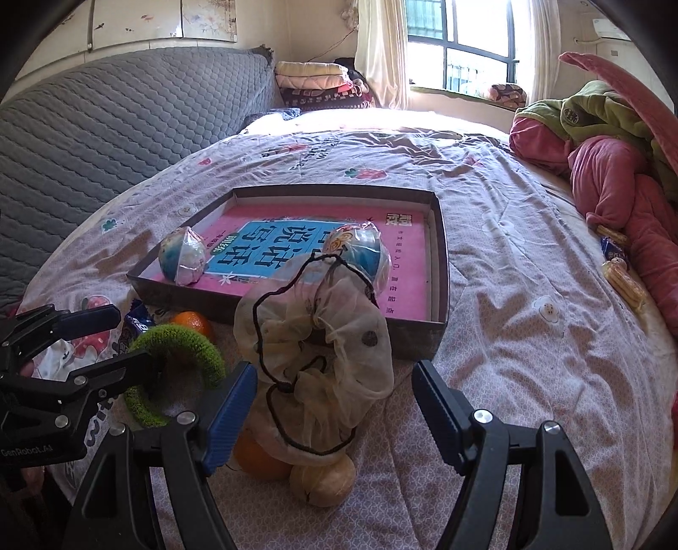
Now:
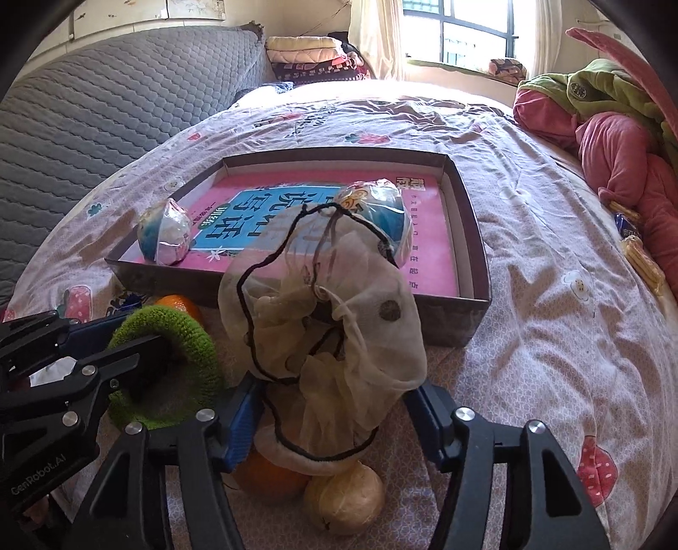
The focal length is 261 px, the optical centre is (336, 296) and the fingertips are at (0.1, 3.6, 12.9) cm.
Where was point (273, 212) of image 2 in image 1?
[277, 244]
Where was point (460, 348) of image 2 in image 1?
[421, 361]
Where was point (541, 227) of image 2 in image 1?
[518, 257]
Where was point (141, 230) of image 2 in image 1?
[162, 253]
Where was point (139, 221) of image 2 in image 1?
[159, 244]
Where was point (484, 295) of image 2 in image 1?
[444, 319]
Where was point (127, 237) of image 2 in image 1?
[146, 257]
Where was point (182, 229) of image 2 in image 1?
[198, 255]
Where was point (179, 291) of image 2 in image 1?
[194, 308]
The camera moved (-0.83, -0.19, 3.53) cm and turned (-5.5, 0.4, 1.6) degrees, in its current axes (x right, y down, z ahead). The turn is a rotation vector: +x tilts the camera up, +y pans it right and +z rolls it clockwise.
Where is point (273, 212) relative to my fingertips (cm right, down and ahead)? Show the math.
Match in image 1: (277, 244)
Lens distortion: small
With the camera's turn undone = (277, 244) rotated by (5.5, -0.4, -1.6) degrees = (272, 219)
Shift in y = 219 - 212 = 7 px, too small to triangulate
Depth ~ 22.9 cm
Right of the camera ~ -5.9 cm
Down from the camera ~ -7.8 cm
Offset = (right, down, depth) - fingertips = (-5.9, -7.8, 22.9) - (0.1, 3.6, 12.9) = (-6.0, -11.4, 10.0) cm
Is that point where the fingertips would close? no
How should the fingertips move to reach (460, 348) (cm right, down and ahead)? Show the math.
Match in image 1: (421, 361)
Lens distortion: too large to triangulate
Depth ~ 13.1 cm
Right of the camera ~ 6.9 cm
Down from the camera ~ 2.9 cm
Offset = (right, down, depth) - fingertips = (6.9, 2.9, 13.1) - (0.1, 3.6, 12.9) = (6.8, -0.7, 0.2) cm
Is that point where the fingertips would close? no
